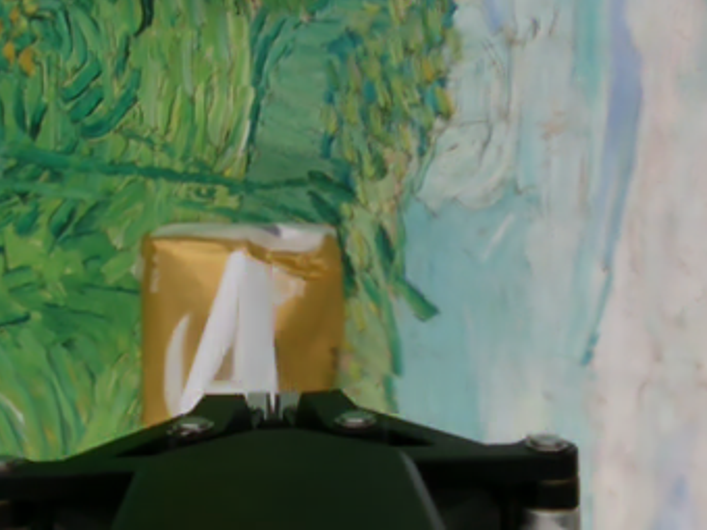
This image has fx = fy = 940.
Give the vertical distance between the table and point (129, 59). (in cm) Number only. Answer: 0.0
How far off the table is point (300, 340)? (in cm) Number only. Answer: 4.7
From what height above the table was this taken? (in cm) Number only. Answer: 47.8
